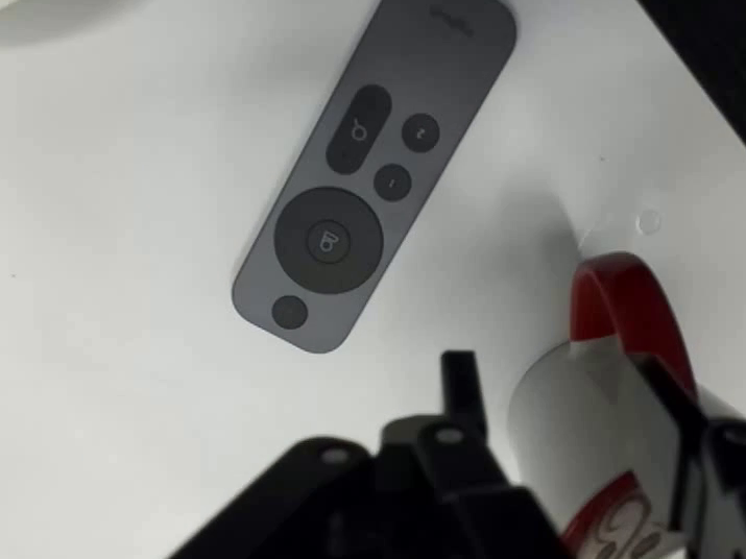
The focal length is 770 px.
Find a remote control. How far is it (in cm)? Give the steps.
Pixel: (376, 158)
Opposite edges: (315, 125), (433, 190)
Size in pixels = sqrt((433 - 315)^2 + (190 - 125)^2) = 135 px
Actual size: about 4.8 cm
Distance = focal length * actual size / size in pixels = 770 * 4.8 / 135 = 27.4 cm
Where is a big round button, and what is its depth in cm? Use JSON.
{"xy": [328, 240], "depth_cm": 28.0}
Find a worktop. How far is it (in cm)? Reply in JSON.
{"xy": [130, 460], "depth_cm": 30.8}
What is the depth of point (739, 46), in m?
1.009
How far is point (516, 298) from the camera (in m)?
0.295
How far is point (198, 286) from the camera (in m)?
0.287
